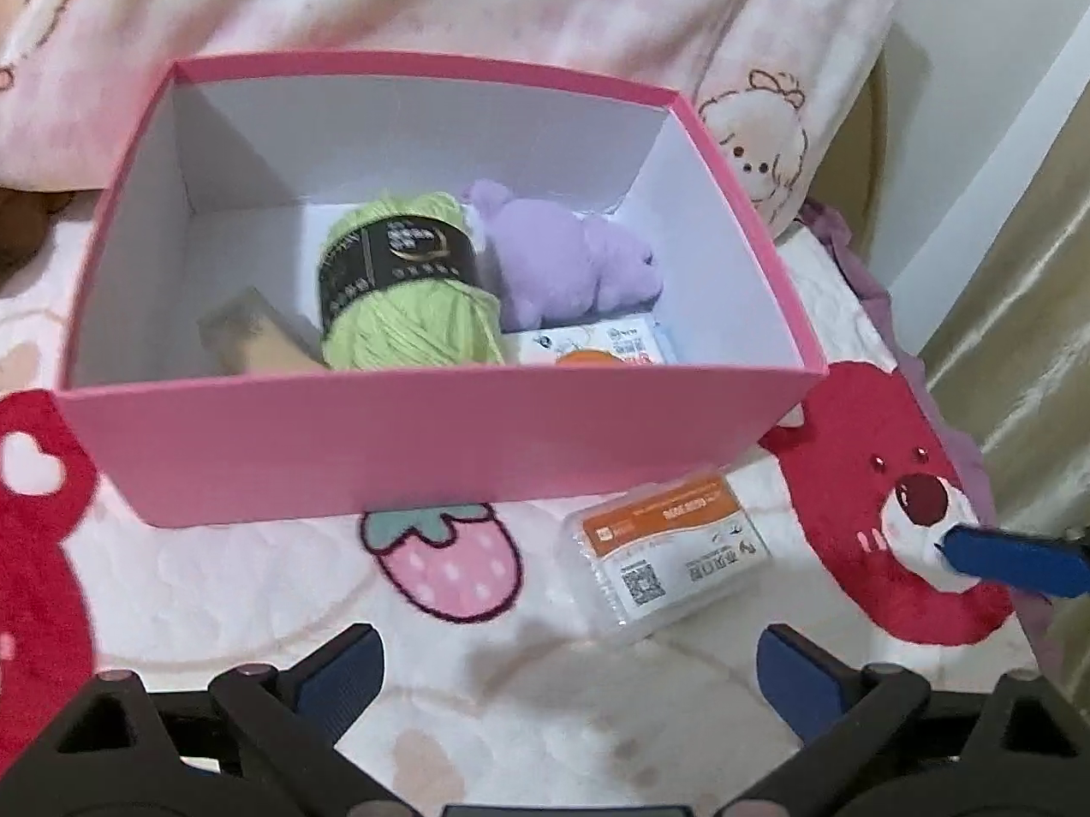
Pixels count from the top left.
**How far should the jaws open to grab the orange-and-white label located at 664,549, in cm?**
The orange-and-white label located at 664,549: about 4.9 centimetres.

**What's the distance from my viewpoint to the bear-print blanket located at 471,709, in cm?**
That's 23.9 centimetres.

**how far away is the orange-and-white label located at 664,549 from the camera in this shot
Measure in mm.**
Close to 268 millimetres.

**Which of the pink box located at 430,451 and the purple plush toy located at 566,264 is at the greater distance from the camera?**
The purple plush toy lies farther out.

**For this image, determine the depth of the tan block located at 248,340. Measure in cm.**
Close to 25.1 centimetres.

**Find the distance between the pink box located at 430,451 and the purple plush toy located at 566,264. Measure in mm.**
I get 149 millimetres.

